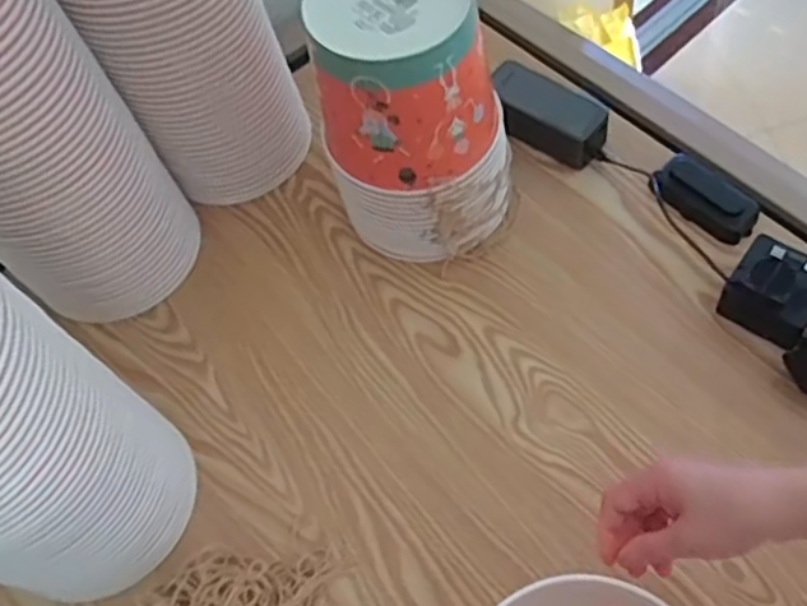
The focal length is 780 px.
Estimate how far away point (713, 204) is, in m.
0.76
